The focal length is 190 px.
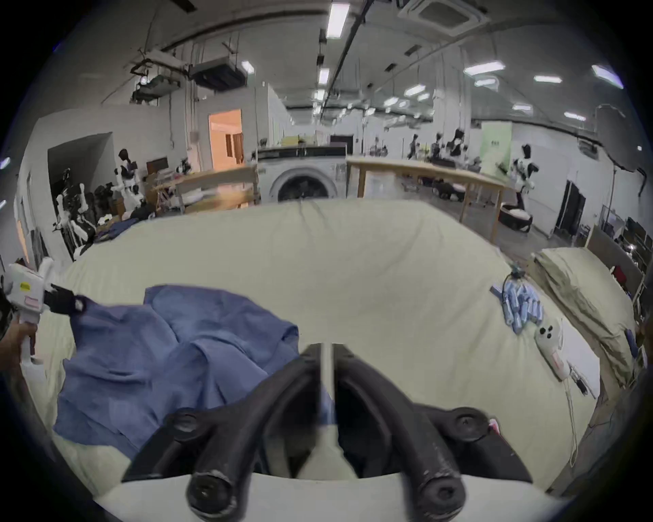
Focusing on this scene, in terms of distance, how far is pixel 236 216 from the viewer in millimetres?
715

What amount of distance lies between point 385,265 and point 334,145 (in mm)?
1021

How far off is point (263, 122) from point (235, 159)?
1671 millimetres

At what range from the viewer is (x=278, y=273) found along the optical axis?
387 mm

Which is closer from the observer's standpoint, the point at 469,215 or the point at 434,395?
the point at 434,395

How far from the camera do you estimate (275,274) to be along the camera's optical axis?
385 millimetres

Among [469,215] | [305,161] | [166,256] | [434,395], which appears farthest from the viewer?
[469,215]

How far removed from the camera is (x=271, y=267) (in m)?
0.404

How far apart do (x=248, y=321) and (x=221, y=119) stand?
7297mm

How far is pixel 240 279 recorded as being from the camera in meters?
0.371

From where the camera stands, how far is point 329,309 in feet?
1.002

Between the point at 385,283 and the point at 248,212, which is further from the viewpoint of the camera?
the point at 248,212

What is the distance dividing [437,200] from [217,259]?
158.25 inches

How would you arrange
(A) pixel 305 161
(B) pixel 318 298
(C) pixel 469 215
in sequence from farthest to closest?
(C) pixel 469 215 > (A) pixel 305 161 > (B) pixel 318 298

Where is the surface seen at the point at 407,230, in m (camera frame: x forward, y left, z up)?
(0.569, -0.254, 0.096)

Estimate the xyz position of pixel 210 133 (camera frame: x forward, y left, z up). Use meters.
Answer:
(4.632, 3.783, 4.167)

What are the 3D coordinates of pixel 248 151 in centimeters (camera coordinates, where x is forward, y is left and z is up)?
(500.7, 240.0, 337.8)

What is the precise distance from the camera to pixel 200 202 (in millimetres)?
1602

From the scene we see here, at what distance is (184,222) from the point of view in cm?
71.8

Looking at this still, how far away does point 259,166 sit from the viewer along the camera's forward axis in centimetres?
110.2

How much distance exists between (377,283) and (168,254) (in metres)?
0.590

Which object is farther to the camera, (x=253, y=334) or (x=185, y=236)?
(x=185, y=236)

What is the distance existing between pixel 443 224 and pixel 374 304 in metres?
0.537
